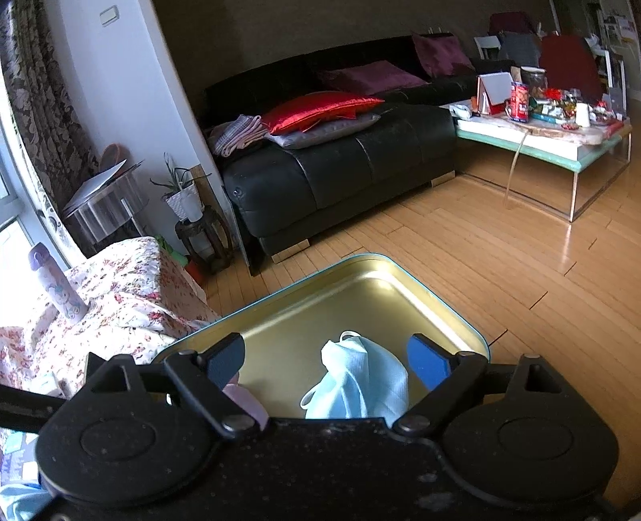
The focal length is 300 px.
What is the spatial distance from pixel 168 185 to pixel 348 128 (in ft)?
2.384

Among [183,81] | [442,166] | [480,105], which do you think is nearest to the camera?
[480,105]

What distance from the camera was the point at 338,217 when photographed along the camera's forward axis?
110.3 cm

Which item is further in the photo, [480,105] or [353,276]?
[480,105]

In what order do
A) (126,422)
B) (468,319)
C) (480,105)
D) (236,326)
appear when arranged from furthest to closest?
1. (480,105)
2. (468,319)
3. (236,326)
4. (126,422)

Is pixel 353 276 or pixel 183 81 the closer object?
pixel 353 276

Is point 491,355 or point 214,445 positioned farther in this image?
point 491,355

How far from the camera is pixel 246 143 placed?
116.3 centimetres

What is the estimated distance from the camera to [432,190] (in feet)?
3.972

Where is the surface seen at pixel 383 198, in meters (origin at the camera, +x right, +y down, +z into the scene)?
(0.220, -0.259, 1.141)

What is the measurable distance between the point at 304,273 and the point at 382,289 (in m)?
0.711

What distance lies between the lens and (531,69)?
1.160 metres

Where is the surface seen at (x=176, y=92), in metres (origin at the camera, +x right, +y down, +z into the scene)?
(-0.592, -0.678, 0.927)

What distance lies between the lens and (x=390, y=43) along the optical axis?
6.692 feet

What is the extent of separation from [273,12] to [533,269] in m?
2.443

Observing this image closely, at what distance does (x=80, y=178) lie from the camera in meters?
0.871

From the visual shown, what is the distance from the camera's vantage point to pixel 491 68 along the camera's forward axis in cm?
204.8

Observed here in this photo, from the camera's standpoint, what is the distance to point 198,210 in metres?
1.061

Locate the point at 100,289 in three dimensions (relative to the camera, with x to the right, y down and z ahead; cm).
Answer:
(-49.8, 5.5, 51.8)

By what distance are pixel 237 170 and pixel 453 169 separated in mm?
931

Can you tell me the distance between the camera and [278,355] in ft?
0.921

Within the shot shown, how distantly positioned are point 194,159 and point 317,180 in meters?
0.549

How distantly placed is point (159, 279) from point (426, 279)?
0.674 meters
